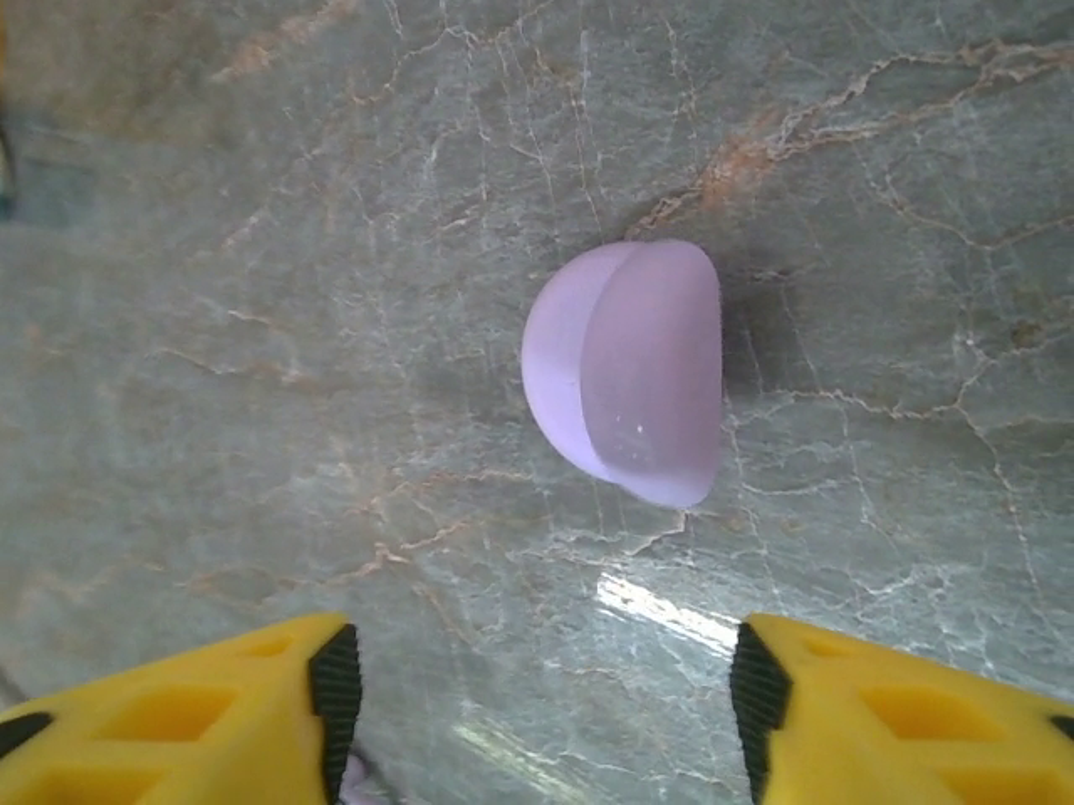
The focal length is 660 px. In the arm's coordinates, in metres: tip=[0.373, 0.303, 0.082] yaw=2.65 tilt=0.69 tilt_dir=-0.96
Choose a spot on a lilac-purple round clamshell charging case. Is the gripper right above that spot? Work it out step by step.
Lilac-purple round clamshell charging case: at (631, 386)
Where the gripper would land: (714, 522)
Error right in the image ≈ 0.001 m
Error up in the image ≈ 0.034 m
Image right, in the arm's axes = (cos(yaw), sin(yaw)) = (cos(2.65), sin(2.65)) = (-0.882, 0.472)
Image up, in the arm's axes = (-sin(yaw), cos(yaw)) = (-0.472, -0.882)
Move = error right × image right + error up × image up = 0.001 × (-0.882, 0.472) + 0.034 × (-0.472, -0.882) = (-0.017, -0.030) m
New position = tip + move = (0.373, 0.303) + (-0.017, -0.030) = (0.356, 0.273) m
Length of the move = √((-0.017)² + (-0.030)²) = 0.034 m
Lined up (within 0.02 m)? 0.034 ≥ 0.02, so no
